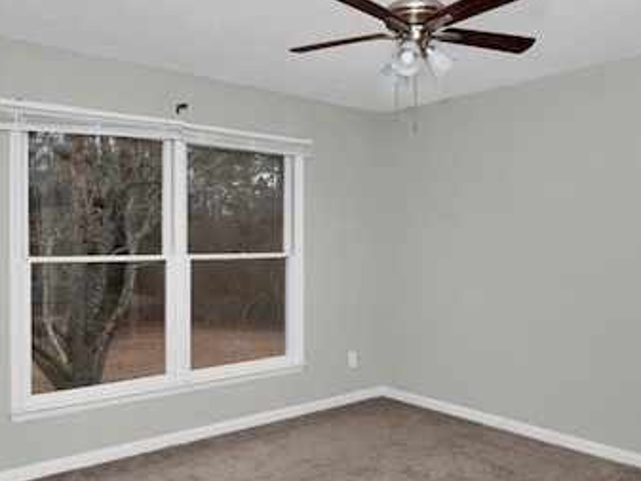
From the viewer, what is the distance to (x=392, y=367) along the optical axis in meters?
5.34

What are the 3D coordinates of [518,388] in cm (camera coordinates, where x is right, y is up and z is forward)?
(140, -105, 436)

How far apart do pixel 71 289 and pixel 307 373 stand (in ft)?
6.18

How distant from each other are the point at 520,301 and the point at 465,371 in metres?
0.75

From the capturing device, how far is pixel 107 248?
157 inches

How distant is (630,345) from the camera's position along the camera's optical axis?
373 centimetres

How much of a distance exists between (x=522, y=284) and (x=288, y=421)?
1976mm

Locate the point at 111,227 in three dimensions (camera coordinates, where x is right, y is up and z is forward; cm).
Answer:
(-130, 8, 401)

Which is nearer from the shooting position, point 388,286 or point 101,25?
point 101,25

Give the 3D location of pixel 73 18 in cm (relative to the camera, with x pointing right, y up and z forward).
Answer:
(-122, 110, 321)

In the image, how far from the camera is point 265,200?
485 centimetres

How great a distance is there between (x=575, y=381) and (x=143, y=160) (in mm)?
3145

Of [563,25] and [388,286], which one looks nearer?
[563,25]

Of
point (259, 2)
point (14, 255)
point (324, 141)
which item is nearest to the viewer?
point (259, 2)

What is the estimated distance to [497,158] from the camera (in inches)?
177

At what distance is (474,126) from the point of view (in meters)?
4.63

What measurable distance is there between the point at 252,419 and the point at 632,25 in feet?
11.3

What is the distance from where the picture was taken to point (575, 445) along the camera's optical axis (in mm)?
3983

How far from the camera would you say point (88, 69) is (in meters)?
3.81

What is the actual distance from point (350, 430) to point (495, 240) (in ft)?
5.61

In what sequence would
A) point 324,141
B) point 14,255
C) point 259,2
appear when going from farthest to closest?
point 324,141 → point 14,255 → point 259,2

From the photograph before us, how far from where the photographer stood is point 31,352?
12.1 feet

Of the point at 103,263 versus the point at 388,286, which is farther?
the point at 388,286
